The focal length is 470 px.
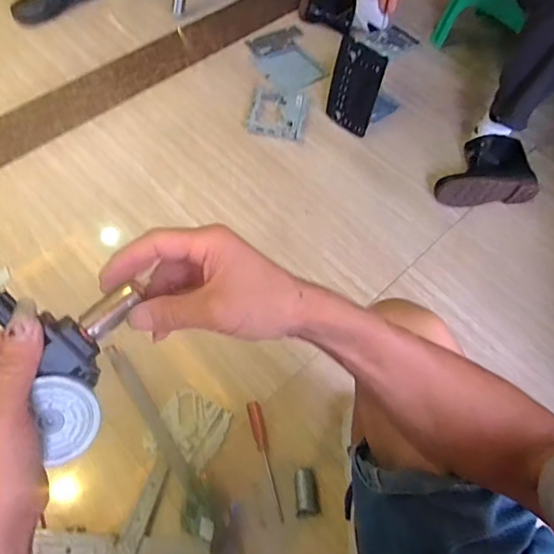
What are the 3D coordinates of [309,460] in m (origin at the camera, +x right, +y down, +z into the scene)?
(0.053, 0.305, 0.779)

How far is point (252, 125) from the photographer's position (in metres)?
1.106

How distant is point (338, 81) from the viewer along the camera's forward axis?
1038 millimetres

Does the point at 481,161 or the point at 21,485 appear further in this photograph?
the point at 481,161

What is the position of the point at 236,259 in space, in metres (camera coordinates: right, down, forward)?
(-0.027, -0.012, 0.317)

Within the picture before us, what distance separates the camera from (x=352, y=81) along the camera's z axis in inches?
40.21

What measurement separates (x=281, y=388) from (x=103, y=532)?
1.139ft

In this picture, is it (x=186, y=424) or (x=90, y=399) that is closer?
(x=90, y=399)

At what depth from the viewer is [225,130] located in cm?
110.1

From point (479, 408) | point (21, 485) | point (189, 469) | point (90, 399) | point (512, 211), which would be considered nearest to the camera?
point (21, 485)

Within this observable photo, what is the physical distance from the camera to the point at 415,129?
1.103 m

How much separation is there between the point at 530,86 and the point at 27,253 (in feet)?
3.368

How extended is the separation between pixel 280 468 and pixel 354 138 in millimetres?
744

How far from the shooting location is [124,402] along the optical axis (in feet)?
2.604

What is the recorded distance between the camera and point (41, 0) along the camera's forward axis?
3.929 ft

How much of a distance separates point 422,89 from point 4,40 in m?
1.040

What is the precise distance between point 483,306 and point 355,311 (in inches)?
27.77

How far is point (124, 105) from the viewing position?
44.29 inches

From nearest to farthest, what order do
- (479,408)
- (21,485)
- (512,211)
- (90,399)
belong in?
(21,485)
(90,399)
(479,408)
(512,211)

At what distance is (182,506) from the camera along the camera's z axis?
72.5 cm

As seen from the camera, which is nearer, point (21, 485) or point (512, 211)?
point (21, 485)

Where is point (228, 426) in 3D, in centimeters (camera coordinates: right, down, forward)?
(-8.3, 25.5, 79.8)

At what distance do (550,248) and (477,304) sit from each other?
20.6 cm
